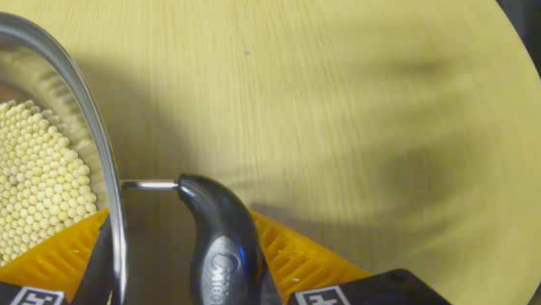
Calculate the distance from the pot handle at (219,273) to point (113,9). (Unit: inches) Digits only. 9.4
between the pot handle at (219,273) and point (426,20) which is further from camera point (426,20)
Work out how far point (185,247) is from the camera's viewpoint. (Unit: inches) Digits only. 6.5
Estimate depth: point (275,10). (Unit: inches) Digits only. 8.5
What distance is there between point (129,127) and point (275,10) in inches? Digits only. 5.7
